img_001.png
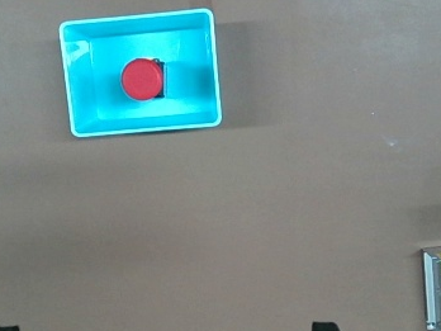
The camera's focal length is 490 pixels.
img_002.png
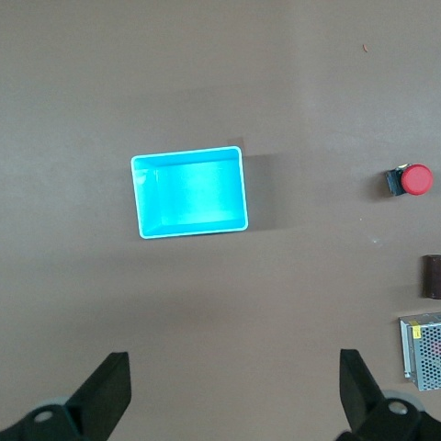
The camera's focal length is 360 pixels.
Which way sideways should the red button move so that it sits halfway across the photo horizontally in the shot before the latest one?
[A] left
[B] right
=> B
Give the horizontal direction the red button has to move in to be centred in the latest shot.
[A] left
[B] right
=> A
